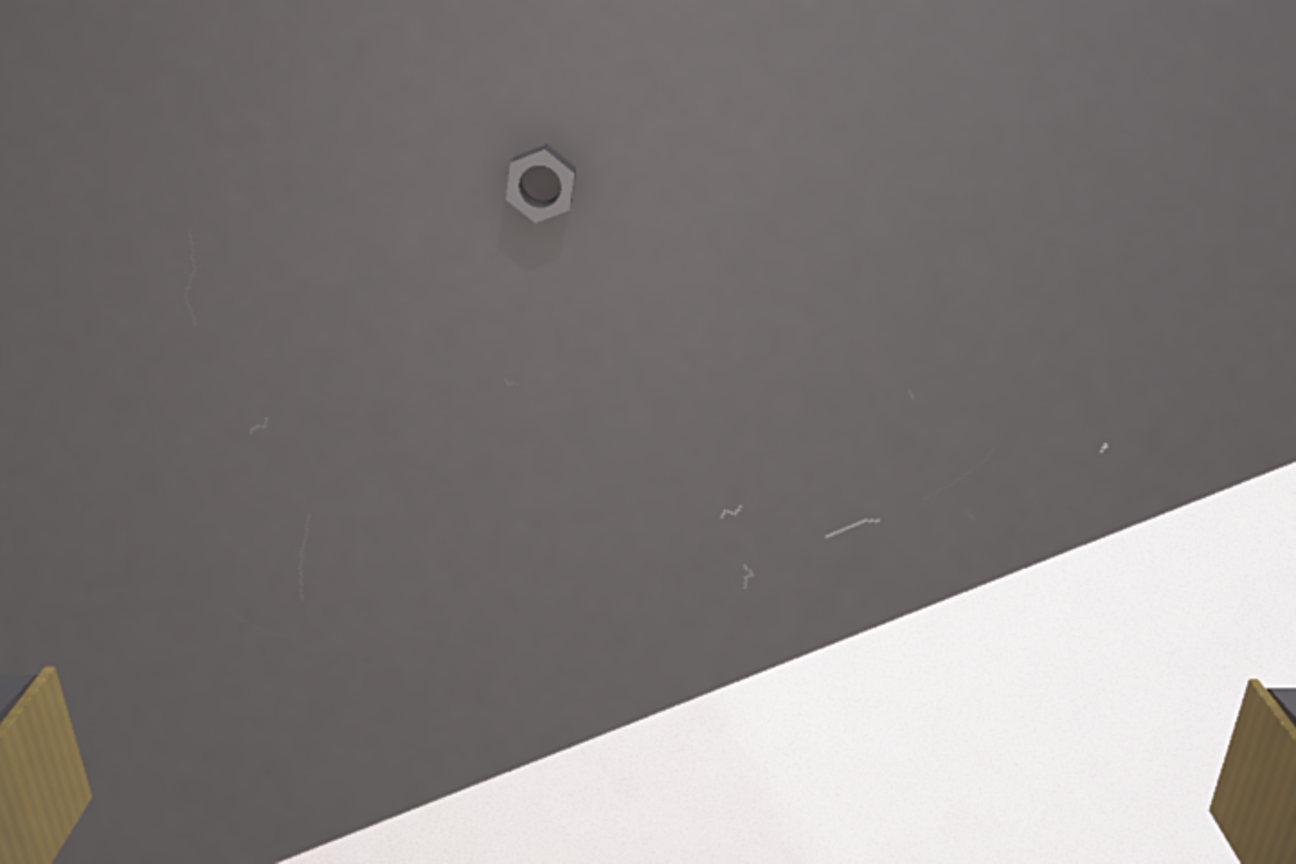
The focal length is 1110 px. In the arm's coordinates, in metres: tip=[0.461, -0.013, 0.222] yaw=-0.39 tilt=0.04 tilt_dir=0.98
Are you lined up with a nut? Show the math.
Nut: at (530, 202)
Where the gripper would land: (644, 188)
Gap right in the picture ≈ -0.029 m
Gap up in the picture ≈ -0.002 m
Picture right, in the arm's axes = (cos(yaw), sin(yaw)) = (cos(-0.39), sin(-0.39)) = (0.925, -0.380)
Picture up, in the arm's axes = (-sin(yaw), cos(yaw)) = (0.380, 0.925)
Move = gap right × picture right + gap up × picture up = -0.029 × (0.925, -0.380) + (-0.002) × (0.380, 0.925) = (-0.028, 0.009) m
Goal = tip + move = (0.461, -0.013) + (-0.028, 0.009) = (0.433, -0.004) m
Distance to move = √((-0.028)² + 0.009²) = 0.029 m
Lined up (within 0.02 m)? 0.029 ≥ 0.02, so no
